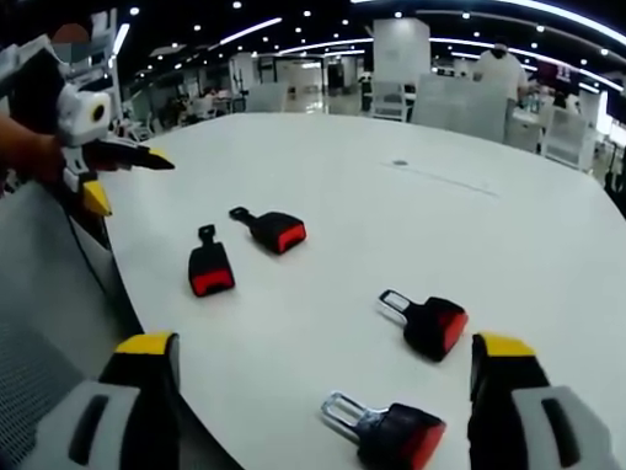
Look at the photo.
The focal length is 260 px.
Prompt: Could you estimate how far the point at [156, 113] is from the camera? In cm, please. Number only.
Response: 480.7

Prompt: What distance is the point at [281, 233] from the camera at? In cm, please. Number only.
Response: 31.7

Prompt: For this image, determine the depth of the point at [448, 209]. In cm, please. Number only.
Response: 40.1

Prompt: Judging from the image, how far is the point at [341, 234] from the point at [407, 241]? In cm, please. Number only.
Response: 9.3

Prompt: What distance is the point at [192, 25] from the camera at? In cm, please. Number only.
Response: 358.0

